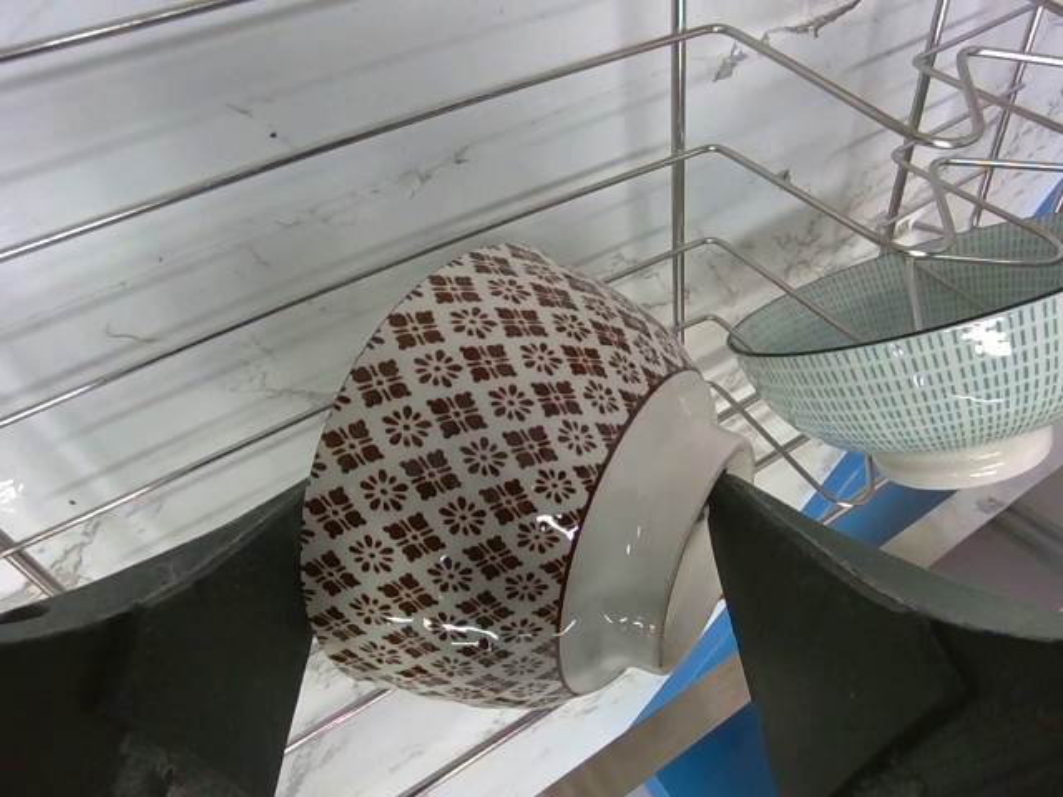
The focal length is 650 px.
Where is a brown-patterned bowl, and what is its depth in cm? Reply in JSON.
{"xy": [484, 567], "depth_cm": 10.6}
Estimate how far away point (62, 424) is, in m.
0.16
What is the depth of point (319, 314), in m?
0.18
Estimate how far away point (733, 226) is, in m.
0.25
